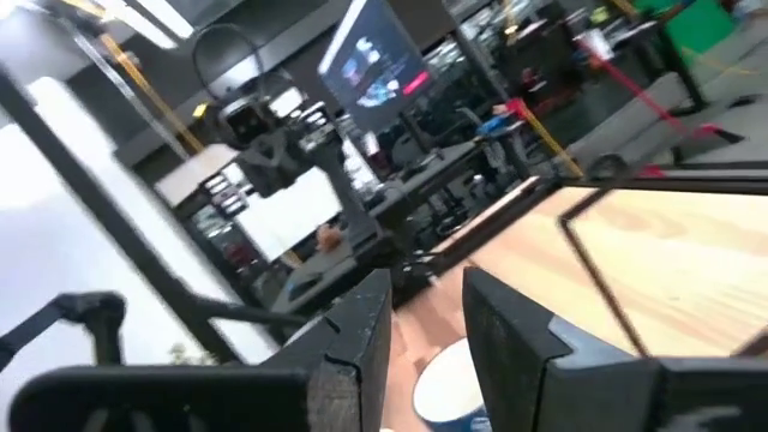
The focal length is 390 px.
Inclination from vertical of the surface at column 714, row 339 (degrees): 90
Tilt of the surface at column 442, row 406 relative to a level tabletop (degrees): 6
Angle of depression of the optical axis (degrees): 8
